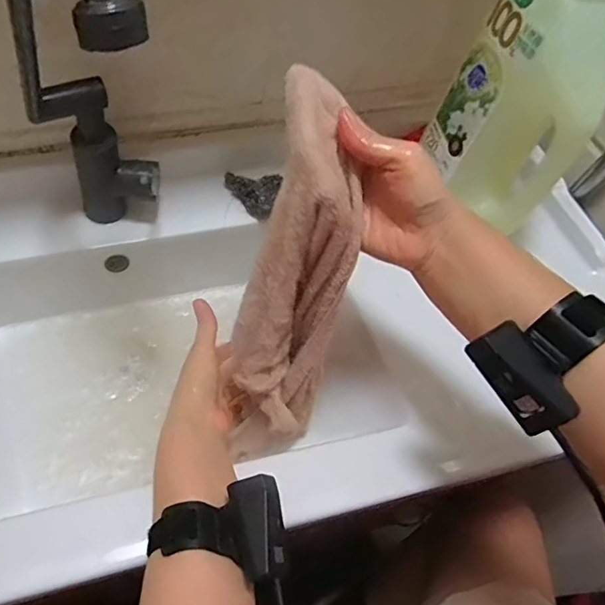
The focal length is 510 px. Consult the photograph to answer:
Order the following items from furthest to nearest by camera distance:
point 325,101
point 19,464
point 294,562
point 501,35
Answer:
point 294,562, point 501,35, point 19,464, point 325,101

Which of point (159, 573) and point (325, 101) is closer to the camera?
point (159, 573)

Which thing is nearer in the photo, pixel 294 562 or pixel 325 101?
pixel 325 101

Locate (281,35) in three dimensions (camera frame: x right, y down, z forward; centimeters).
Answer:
(-3.4, -28.1, 59.0)

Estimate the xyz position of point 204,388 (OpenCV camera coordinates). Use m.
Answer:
(-0.092, 0.079, 0.437)

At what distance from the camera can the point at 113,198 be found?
22.24 inches

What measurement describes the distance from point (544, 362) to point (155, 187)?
16.77 inches

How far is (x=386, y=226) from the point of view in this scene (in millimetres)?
408

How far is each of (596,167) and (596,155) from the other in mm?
32

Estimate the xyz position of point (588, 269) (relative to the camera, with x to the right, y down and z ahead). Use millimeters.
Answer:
(319, -30, 675)

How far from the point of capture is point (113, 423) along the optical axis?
1.838 ft

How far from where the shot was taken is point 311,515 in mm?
437

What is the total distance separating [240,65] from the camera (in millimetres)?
601

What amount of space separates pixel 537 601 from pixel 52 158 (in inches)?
30.25

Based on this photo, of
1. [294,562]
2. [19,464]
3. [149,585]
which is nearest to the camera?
[149,585]

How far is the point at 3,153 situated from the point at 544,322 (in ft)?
1.82

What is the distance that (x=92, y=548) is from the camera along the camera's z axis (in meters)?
0.41

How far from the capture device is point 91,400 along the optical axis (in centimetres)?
55.8

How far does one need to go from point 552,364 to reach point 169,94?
477 mm

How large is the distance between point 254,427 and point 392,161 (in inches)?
12.43

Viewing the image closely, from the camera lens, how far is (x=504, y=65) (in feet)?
1.80

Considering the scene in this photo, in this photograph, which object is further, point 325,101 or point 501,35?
point 501,35

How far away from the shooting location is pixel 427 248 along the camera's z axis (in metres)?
0.40
